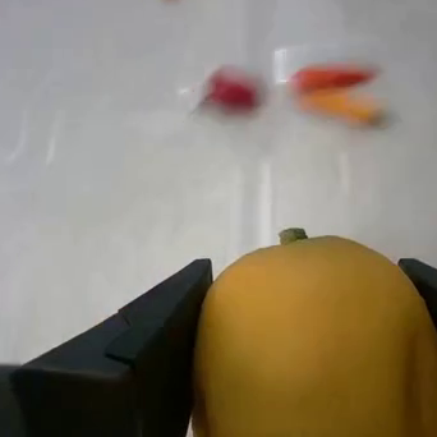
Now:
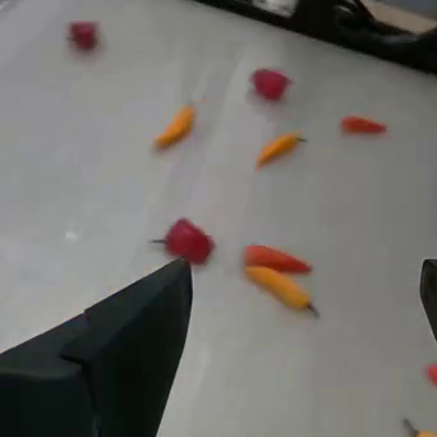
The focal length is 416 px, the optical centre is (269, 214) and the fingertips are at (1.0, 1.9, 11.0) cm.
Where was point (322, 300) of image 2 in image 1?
[399, 104]
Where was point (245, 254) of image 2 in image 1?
[301, 79]
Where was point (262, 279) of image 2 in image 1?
[324, 102]
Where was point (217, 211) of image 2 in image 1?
[256, 40]
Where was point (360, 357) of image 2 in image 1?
out of view
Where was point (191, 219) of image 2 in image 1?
[229, 63]
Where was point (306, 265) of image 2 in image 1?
[371, 69]
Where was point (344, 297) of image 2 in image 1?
[425, 91]
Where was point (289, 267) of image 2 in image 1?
[352, 79]
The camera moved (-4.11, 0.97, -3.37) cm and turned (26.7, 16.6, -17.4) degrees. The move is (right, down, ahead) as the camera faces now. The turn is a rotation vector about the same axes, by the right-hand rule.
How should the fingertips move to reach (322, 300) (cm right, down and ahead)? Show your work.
Same point in image 1: (399, 104)
Lens distortion: small
Corrected for the turn = (399, 104) rotated by (-26.7, -16.6, 17.4) degrees = (271, 325)
Shift in x = 271 − 322 = -51 px
Pixels from centre = 271 − 269 = 2 px
Depth = (focal length × move right − pixels from centre × move ahead) / shift = (416 × (-4.11) − 2 × (-3.37)) / (-51) = (-1709.76 − (-6.74)) / (-51) = -1703.02 / (-51) = 33.4 cm
Right of the camera = (x − centre x) × depth / focal length = (322 − 269) × 33.4 / 416 = 4.3 cm
Down from the camera = (y − centre y) × depth / focal length = (300 − 214) × 33.4 / 416 = 6.9 cm
Offset = (right, down, depth) − fingertips = (4.3, 6.9, 33.4) − (1.0, 1.9, 11.0) = (3.3, 5.0, 22.4) cm
Between the fingers? no
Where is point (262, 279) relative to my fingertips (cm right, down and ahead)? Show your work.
Same point in image 1: (324, 102)
Lens distortion: small
Corrected for the turn = (324, 102) rotated by (-26.7, -16.6, 17.4) degrees = (203, 301)
Shift in x = 203 − 262 = -59 px
Pixels from centre = 203 − 269 = -66 px
Depth = (focal length × move right − pixels from centre × move ahead) / shift = (416 × (-4.11) − (-66) × (-3.37)) / (-59) = (-1709.76 − 222.42) / (-59) = -1932.18 / (-59) = 32.7 cm
Right of the camera = (x − centre x) × depth / focal length = (262 − 269) × 32.7 / 416 = -0.6 cm
Down from the camera = (y − centre y) × depth / focal length = (279 − 214) × 32.7 / 416 = 5.1 cm
Offset = (right, down, depth) − fingertips = (-0.6, 5.1, 32.7) − (1.0, 1.9, 11.0) = (-1.6, 3.2, 21.7) cm
Between the fingers? no
